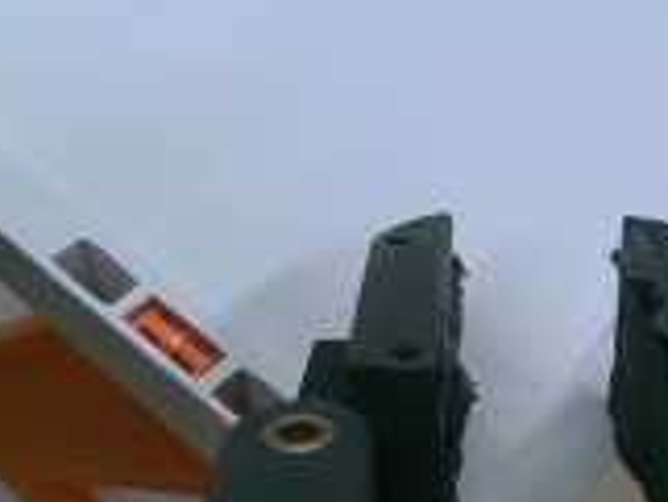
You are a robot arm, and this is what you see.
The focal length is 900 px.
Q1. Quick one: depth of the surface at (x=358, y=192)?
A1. 0.118 m or so.

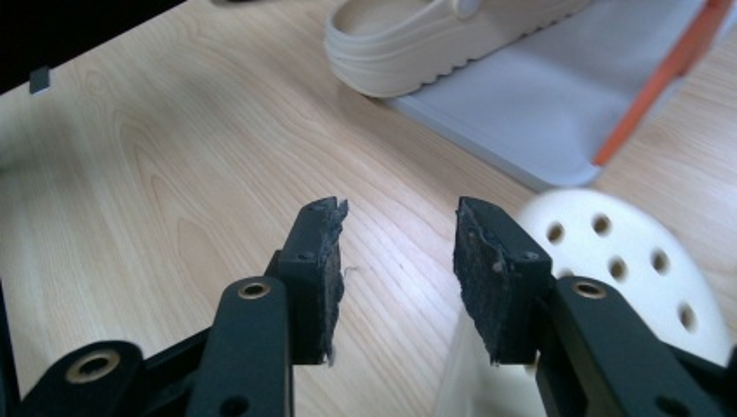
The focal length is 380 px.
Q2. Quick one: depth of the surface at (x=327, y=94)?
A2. 0.332 m or so.

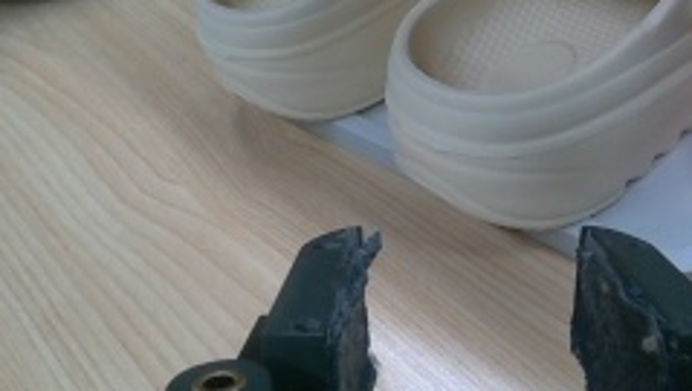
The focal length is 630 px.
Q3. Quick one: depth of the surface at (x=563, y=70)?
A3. 0.210 m or so.

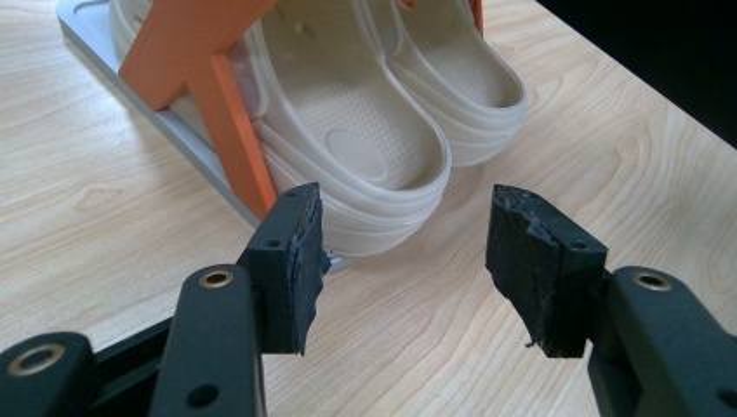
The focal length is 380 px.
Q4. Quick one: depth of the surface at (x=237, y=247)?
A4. 0.198 m or so.

